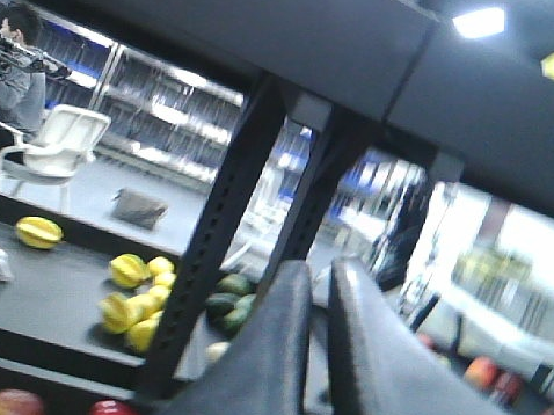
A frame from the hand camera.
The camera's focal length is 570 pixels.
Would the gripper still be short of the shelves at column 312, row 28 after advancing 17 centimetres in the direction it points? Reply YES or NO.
YES.
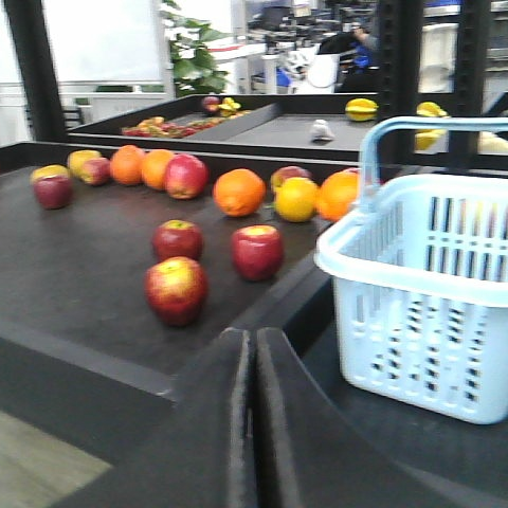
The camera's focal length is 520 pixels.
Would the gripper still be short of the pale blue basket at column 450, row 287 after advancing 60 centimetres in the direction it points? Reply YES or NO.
NO.
